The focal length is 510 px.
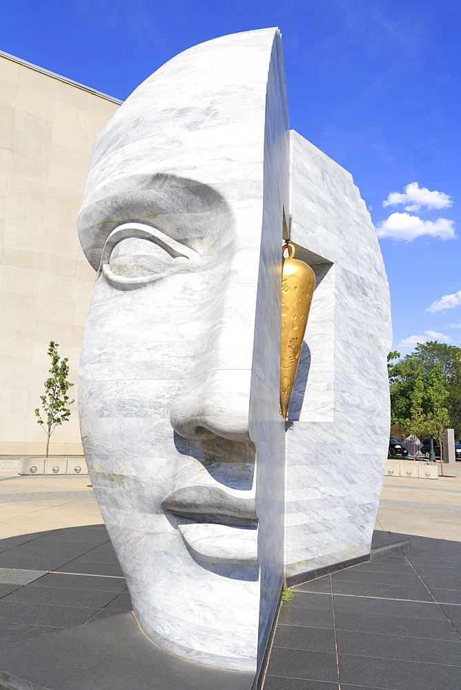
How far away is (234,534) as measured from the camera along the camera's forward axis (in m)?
2.65

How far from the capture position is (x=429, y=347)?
47719 millimetres

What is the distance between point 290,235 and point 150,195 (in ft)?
7.44

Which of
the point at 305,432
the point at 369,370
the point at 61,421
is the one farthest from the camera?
the point at 61,421

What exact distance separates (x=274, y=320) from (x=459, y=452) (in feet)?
122

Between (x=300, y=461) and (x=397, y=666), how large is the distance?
6.41ft

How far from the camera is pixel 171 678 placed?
2.46 m

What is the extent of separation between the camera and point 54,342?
20094mm

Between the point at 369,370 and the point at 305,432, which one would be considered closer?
the point at 305,432

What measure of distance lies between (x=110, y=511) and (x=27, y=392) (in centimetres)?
1873

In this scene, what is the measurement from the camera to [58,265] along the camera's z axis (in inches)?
846

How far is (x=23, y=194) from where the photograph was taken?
68.9 feet

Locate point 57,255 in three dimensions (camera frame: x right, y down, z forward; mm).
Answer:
(-7313, -3781, 21500)

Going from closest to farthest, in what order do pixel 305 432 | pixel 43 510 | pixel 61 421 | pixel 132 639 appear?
pixel 132 639 → pixel 305 432 → pixel 43 510 → pixel 61 421

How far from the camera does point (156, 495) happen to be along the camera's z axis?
2.95m

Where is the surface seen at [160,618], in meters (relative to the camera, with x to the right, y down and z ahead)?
(-0.40, 1.55, 2.88)

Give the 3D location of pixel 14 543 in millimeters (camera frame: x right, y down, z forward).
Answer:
(-2630, 2420, 6199)

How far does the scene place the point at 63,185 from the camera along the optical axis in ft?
72.2

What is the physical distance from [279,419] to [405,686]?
1843 mm

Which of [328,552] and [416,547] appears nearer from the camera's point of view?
[328,552]

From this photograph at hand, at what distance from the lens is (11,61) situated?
2106cm

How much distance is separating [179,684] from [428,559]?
418 centimetres

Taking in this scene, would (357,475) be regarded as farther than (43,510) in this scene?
No
